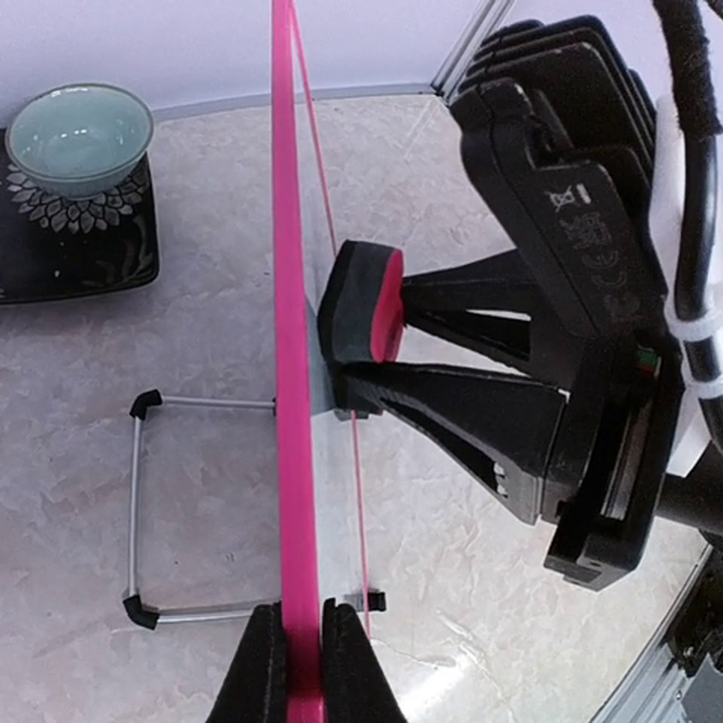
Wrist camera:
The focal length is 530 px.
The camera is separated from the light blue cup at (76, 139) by 0.401 m.
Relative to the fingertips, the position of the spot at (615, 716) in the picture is lower.
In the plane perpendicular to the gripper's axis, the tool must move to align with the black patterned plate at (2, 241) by 0.235 m to the left and 0.010 m up.
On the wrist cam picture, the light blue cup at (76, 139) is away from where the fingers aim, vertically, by 0.082 m up.
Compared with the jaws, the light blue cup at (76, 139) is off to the left.
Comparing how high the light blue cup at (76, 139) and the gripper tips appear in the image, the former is higher.
